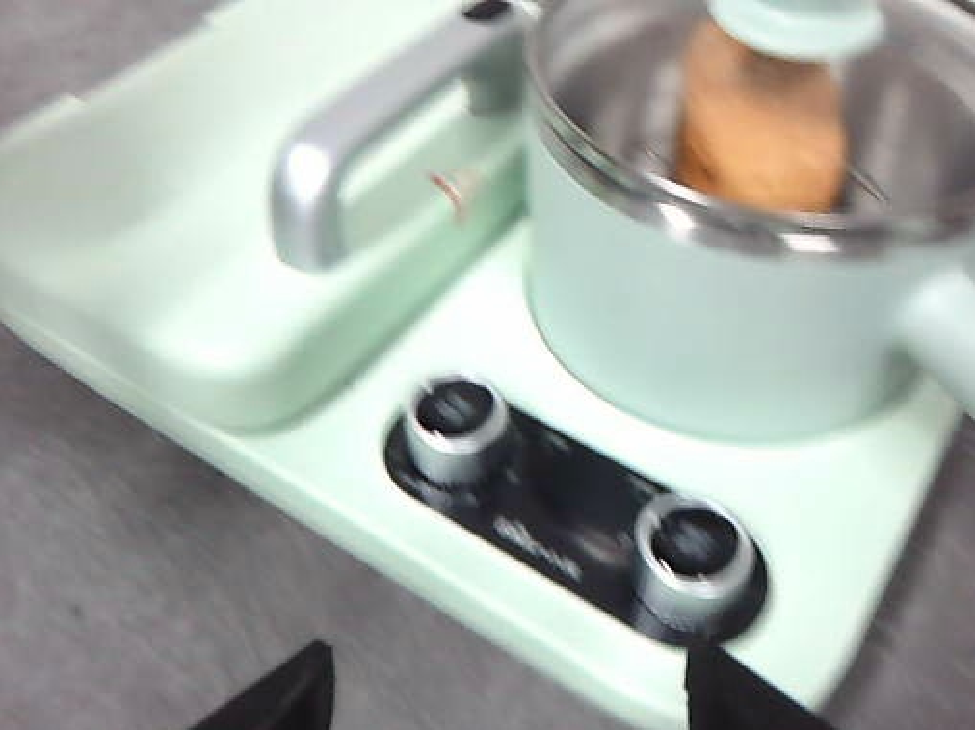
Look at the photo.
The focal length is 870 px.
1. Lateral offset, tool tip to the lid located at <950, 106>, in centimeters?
right 15.2
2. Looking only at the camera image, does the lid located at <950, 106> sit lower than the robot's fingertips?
no
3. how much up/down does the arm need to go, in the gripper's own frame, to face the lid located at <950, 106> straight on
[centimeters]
up 7.7
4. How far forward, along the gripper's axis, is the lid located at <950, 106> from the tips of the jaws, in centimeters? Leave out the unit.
21.8
